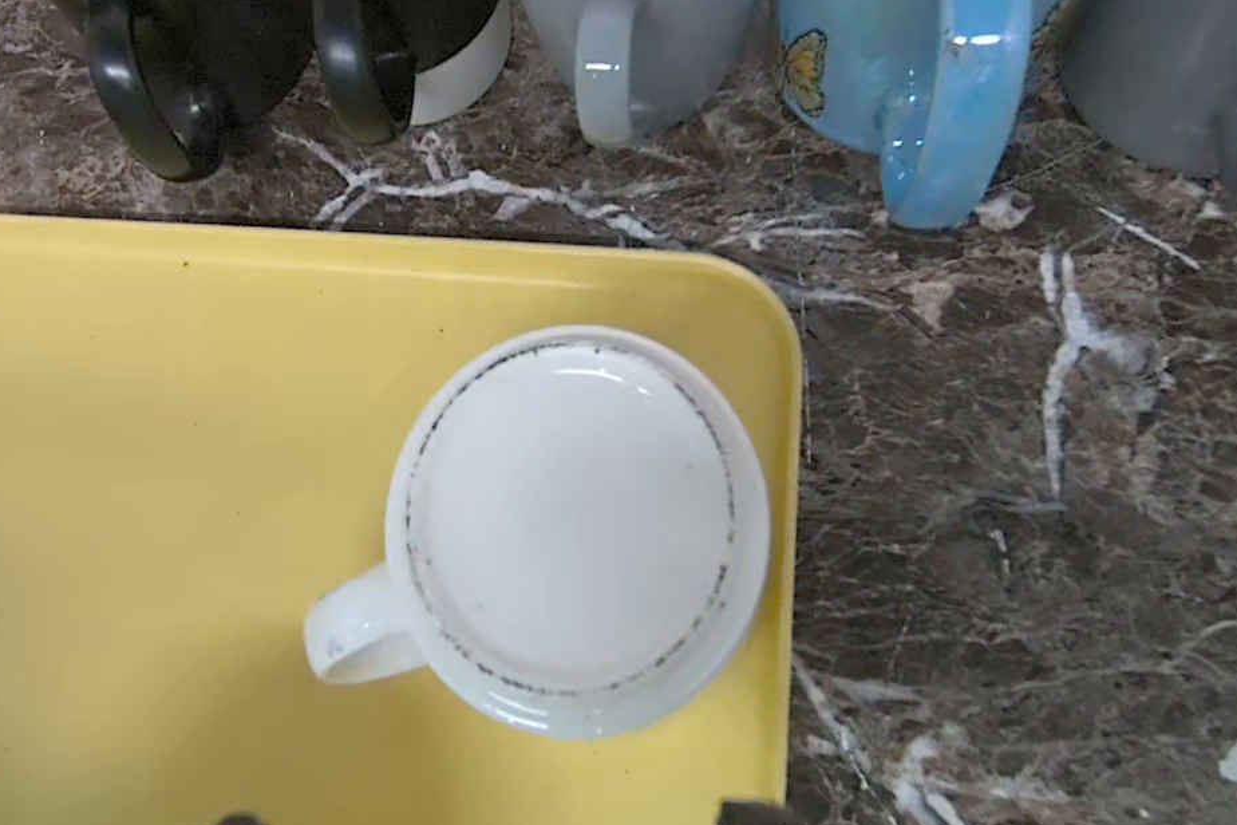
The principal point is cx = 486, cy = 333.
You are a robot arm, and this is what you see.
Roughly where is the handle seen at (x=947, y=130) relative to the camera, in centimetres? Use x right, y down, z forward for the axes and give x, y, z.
(10.3, -4.5, 20.4)
